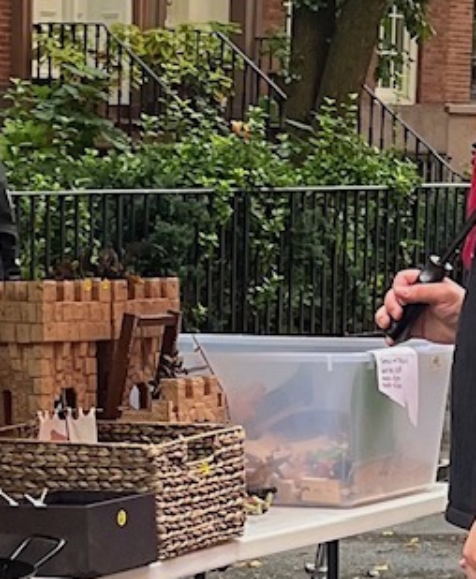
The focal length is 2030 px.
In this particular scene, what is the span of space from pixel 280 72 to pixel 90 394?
15.7 m

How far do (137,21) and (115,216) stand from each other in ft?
27.8

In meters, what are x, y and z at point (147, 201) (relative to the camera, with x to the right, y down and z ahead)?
(-0.57, -0.56, 12.79)

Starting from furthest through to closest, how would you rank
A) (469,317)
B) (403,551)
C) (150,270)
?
(150,270), (403,551), (469,317)

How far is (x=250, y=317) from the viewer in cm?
1383

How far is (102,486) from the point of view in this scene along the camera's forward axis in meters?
3.98

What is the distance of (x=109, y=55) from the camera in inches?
734

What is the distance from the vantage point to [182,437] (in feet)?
13.6

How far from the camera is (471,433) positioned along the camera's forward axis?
3.55 m

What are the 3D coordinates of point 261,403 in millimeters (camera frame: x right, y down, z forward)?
(54, 264, 4688)

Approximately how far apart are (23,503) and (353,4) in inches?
539

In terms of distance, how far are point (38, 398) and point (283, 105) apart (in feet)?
46.4

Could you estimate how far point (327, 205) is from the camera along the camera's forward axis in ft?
47.4

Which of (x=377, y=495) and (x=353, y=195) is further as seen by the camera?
(x=353, y=195)

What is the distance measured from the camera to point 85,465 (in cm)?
399

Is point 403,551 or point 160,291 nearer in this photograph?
point 160,291

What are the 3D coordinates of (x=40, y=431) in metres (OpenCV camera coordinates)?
(-0.40, 0.29, 4.12)

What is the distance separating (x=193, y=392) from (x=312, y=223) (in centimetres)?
994

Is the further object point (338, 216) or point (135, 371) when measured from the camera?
point (338, 216)

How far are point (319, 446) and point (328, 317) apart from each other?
994 centimetres

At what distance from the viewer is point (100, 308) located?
169 inches

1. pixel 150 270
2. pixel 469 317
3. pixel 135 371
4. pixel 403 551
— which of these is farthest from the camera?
pixel 150 270

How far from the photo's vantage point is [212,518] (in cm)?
414
